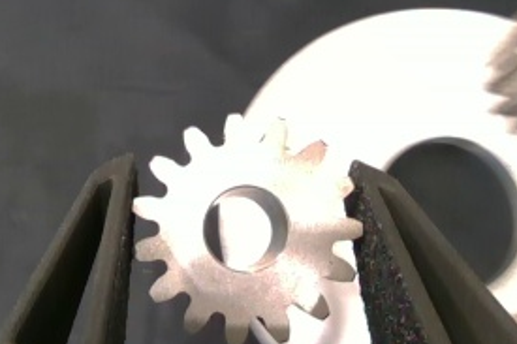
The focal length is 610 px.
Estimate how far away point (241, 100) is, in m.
0.208
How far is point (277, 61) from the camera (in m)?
0.210
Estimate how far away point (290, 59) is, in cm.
21.0
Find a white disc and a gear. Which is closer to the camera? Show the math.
White disc: at (375, 93), depth ≈ 19.9 cm
Gear: at (247, 170), depth ≈ 10.7 cm
Depths: 10.7 < 19.9
Closer: gear
